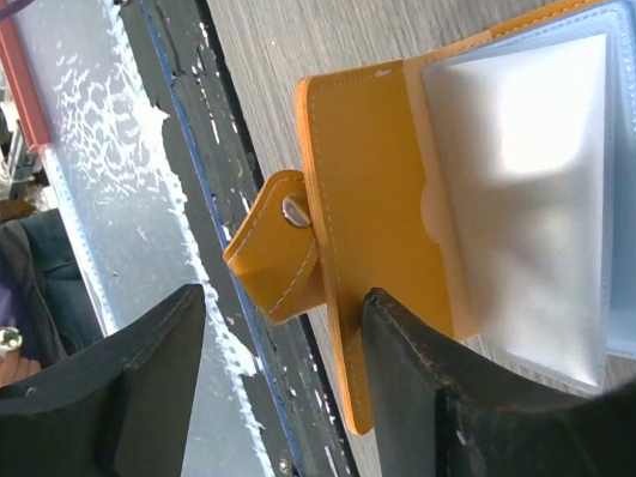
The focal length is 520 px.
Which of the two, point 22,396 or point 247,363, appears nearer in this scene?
point 22,396

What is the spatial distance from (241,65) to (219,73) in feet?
0.079

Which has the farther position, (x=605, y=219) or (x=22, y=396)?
(x=605, y=219)

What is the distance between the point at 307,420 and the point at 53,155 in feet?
1.759

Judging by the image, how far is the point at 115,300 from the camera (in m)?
0.643

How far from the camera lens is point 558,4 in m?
0.143

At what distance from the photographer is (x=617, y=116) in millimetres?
132

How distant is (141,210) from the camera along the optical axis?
0.457m

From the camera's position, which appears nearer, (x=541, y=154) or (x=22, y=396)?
(x=22, y=396)

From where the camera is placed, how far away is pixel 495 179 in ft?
0.514

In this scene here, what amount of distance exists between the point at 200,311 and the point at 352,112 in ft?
0.229

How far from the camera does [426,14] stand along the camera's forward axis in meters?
0.179

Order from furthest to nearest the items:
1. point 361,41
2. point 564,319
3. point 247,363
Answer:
point 247,363
point 361,41
point 564,319

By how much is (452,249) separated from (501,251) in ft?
0.054

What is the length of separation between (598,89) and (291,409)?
28.1 cm

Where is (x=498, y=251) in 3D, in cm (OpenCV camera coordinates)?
(5.5, 0.4, 16.3)

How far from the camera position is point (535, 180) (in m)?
0.147

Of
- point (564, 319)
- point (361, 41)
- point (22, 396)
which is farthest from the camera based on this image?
point (361, 41)

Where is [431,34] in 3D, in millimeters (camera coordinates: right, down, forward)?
(39, -70, 179)

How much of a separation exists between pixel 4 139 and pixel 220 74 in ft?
2.446

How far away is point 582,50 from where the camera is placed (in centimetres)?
13.2

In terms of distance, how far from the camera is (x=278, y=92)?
258mm

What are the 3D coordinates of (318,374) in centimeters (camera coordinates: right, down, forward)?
(0.0, 8.1, 31.1)
